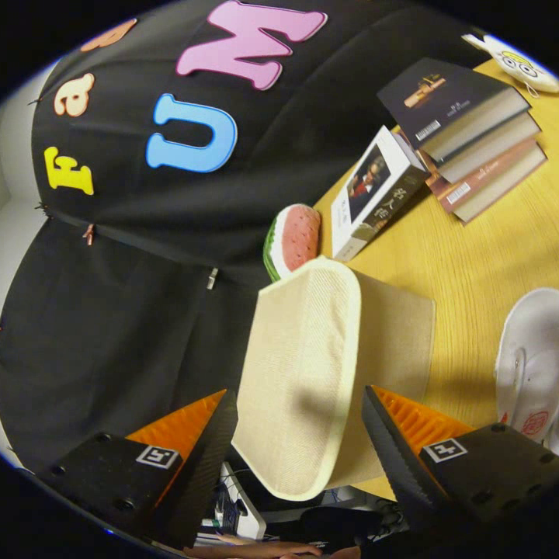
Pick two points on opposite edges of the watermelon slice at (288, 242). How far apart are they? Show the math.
Real size ≈ 12.7 cm
Edge pixels: (265, 241), (318, 244)
Apparent size = √((318 − 265)² + (244 − 241)²) = 53 px
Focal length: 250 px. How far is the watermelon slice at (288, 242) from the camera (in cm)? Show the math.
Distance from the camera = focal length × real size / apparent size = 250 × 12.7 / 53 = 59.9 cm
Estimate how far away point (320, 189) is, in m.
0.764
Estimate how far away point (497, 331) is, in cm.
20.7
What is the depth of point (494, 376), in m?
0.189
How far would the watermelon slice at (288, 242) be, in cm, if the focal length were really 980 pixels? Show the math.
Distance from the camera = focal length × real size / apparent size = 980 × 12.7 / 53 = 234.8 cm
